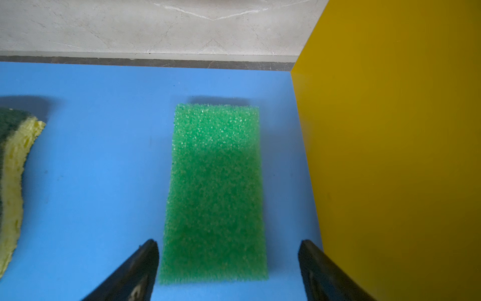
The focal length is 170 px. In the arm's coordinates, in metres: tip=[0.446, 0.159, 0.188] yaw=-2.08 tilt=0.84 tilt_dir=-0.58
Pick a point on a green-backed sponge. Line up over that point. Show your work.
Green-backed sponge: at (214, 238)
Going straight down, the gripper lands at: (225, 244)
Error right in the picture ≈ -0.007 m
Error up in the picture ≈ 0.003 m
Picture right, in the arm's axes = (cos(yaw), sin(yaw)) = (cos(-2.08), sin(-2.08)) = (-0.487, -0.873)
Picture up, in the arm's axes = (-sin(yaw), cos(yaw)) = (0.873, -0.487)
Move = error right * picture right + error up * picture up = -0.007 * (-0.487, -0.873) + 0.003 * (0.873, -0.487) = (0.006, 0.005) m
New position = tip + move = (0.446, 0.159) + (0.006, 0.005) = (0.452, 0.164) m
Distance to move = sqrt(0.006^2 + 0.005^2) = 0.008 m
Lined up already (within 0.02 m)? 0.008 < 0.02, so yes
